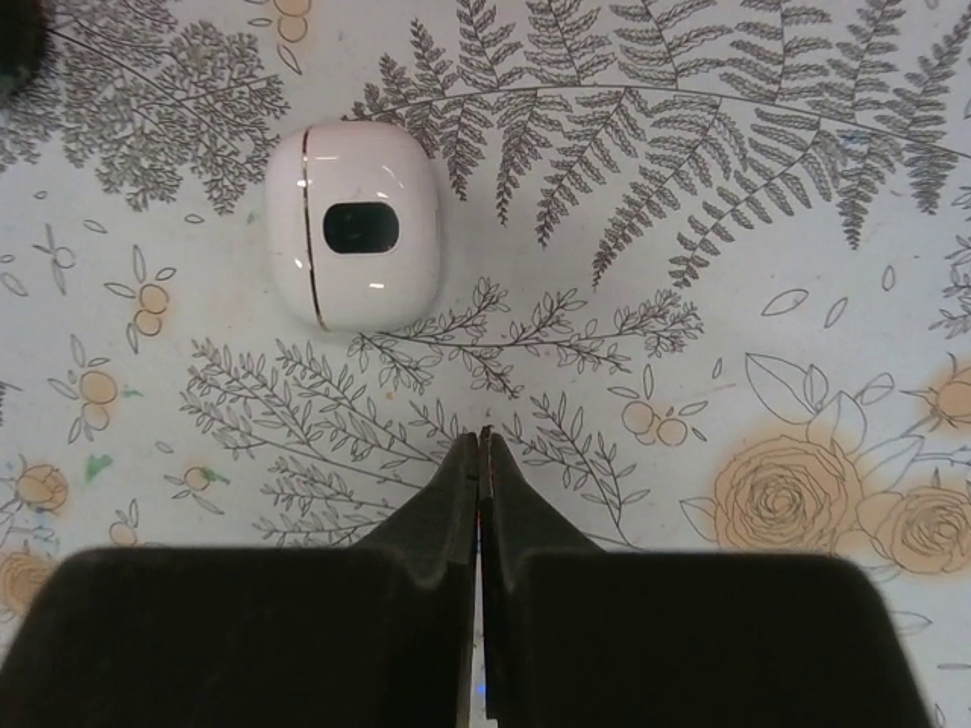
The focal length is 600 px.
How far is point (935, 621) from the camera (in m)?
0.170
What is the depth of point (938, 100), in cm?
14.5
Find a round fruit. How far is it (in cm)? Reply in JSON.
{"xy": [99, 390], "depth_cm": 19.0}
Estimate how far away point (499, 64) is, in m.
0.156
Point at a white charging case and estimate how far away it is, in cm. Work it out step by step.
Position in the image: (352, 200)
Edges: (348, 121), (358, 329)
Apparent span = sqrt((358 - 348)^2 + (329 - 121)^2) = 208 px
Real span ≈ 5.1 cm
Distance from the camera = focal length * real span / apparent span = 600 * 5.1 / 208 = 14.7 cm
